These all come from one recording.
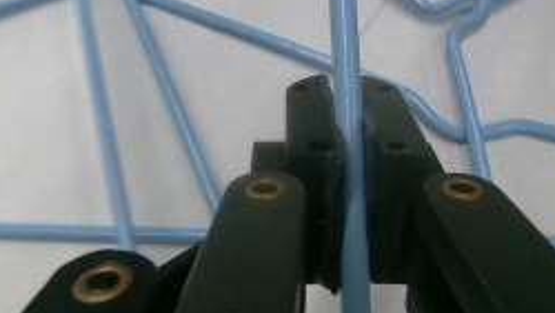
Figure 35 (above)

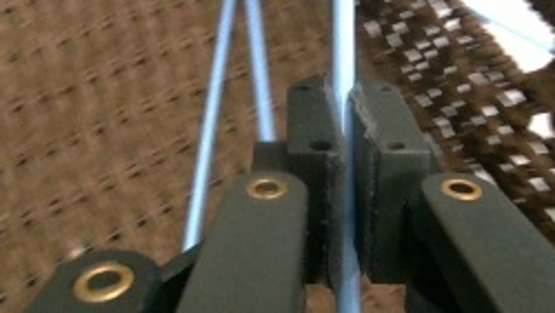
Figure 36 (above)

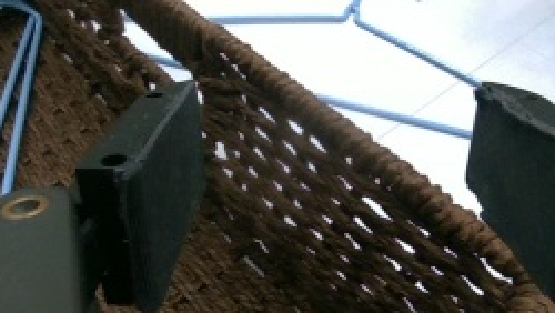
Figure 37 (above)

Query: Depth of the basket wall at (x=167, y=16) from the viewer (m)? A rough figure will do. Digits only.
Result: 0.20
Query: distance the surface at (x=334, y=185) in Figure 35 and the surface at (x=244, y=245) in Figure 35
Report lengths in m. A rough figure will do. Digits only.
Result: 0.03
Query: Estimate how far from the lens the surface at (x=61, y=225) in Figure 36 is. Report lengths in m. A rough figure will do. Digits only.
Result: 0.20
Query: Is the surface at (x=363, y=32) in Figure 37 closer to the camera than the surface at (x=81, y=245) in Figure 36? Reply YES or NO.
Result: NO
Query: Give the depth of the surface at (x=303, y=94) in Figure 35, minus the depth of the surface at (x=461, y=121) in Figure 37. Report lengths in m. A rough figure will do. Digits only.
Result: -0.21
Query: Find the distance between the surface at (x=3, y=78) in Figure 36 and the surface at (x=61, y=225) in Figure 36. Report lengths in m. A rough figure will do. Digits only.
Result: 0.07
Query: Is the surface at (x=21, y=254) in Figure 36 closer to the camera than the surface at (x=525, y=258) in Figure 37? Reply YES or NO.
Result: NO
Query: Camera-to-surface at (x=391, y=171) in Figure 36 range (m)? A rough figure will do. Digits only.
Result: 0.08
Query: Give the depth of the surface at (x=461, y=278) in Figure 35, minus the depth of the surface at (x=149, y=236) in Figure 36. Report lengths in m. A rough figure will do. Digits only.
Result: -0.13
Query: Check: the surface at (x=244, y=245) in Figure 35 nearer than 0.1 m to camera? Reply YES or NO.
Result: YES
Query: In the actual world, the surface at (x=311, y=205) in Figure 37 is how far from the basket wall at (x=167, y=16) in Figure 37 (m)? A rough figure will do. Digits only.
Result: 0.10
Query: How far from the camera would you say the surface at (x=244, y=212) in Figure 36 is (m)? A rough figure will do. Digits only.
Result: 0.07
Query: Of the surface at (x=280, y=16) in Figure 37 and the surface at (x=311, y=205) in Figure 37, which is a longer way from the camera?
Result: surface at (x=280, y=16) in Figure 37
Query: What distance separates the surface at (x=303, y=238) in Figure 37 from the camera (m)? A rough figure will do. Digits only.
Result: 0.19
